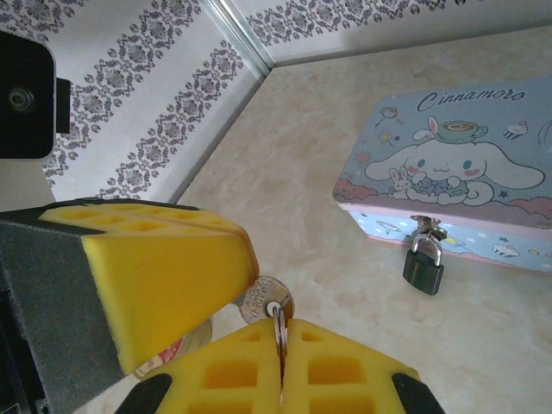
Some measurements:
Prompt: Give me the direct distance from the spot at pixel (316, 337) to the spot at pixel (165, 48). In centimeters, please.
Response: Around 67.8 cm, point to point.

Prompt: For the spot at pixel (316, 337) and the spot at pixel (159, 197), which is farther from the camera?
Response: The spot at pixel (159, 197) is further.

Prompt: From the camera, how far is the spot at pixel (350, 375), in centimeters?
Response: 7.2 cm.

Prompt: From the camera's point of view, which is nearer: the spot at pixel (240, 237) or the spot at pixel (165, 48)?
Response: The spot at pixel (240, 237) is closest.

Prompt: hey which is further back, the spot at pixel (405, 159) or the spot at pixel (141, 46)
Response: The spot at pixel (141, 46), it's more distant.

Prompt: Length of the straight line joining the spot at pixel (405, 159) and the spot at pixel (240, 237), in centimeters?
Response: Around 23.2 cm.

